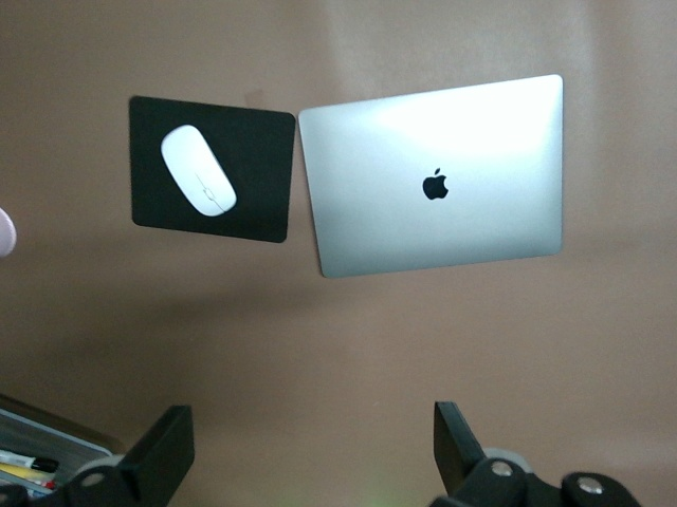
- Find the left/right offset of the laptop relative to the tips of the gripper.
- right by 12.9 centimeters
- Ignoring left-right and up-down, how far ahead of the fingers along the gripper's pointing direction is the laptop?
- 34.3 centimeters
